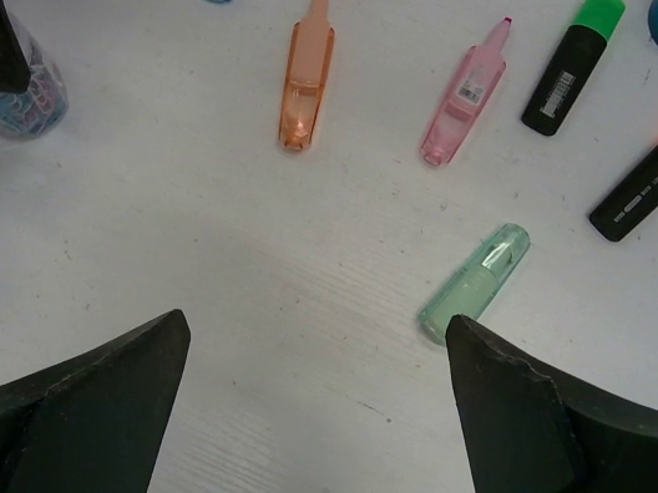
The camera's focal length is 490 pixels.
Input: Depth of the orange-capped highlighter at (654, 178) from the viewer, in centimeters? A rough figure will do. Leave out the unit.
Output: 30
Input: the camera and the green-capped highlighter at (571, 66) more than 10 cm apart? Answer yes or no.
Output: yes
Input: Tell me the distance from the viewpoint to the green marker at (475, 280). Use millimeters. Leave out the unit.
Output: 279
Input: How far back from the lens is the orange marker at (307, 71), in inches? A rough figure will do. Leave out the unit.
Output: 12
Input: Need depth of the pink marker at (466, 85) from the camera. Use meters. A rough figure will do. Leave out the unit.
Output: 0.31
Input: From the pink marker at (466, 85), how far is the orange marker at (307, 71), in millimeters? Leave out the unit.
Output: 99
